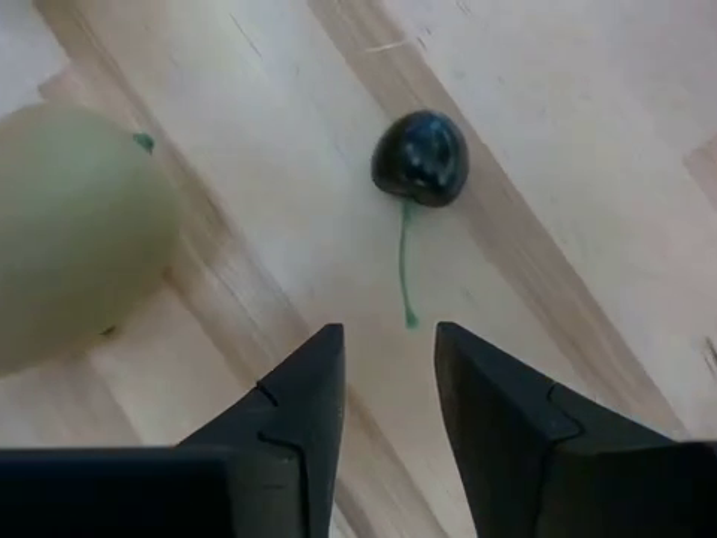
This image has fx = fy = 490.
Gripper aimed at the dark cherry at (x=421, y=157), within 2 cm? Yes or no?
No.
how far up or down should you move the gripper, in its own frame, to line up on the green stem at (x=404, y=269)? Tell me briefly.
Should be 0.6 cm up.
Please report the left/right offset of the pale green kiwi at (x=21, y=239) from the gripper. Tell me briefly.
About 7.8 cm left.
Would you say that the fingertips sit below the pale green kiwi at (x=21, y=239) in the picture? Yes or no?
Yes.
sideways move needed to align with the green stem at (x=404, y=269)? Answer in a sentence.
That's 0.3 cm right.
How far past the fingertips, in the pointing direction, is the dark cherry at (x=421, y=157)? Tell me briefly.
Close to 2.9 cm.
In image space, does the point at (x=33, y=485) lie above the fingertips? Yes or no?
No.
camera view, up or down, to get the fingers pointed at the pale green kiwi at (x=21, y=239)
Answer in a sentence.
The answer is up.
